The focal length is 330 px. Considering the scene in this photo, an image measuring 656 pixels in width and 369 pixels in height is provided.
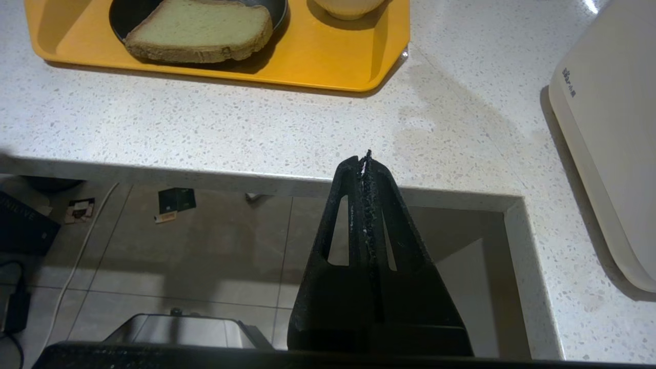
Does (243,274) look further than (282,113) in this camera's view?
Yes

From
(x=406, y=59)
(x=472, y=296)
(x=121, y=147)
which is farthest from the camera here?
(x=472, y=296)

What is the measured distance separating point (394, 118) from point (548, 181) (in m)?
0.158

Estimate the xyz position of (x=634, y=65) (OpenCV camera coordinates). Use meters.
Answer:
(0.230, -0.091, 0.249)

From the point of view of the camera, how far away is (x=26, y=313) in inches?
40.01

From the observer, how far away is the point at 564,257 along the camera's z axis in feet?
0.906

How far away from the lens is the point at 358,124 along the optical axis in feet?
1.102

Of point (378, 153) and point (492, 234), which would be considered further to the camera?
point (492, 234)

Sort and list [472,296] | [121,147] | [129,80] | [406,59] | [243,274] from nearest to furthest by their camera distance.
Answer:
1. [121,147]
2. [129,80]
3. [406,59]
4. [472,296]
5. [243,274]

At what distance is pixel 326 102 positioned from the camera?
1.140ft

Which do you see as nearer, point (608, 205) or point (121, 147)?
point (608, 205)

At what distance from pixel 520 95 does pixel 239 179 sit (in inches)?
12.36

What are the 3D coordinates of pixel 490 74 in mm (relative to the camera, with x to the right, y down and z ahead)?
(182, -127, 375)

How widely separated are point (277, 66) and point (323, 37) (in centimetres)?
6.6

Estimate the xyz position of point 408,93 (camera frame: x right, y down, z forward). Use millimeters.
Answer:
(85, -101, 360)

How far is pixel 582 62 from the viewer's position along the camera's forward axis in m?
0.293

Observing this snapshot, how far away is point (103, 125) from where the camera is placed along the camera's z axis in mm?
312

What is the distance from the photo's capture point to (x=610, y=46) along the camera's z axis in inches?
10.51

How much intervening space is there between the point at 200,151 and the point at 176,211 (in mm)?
1012

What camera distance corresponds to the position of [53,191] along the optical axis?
1208 mm

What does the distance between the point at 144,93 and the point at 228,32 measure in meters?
0.106

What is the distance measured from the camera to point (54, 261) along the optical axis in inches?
43.23

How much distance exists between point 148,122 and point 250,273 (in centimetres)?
87.4
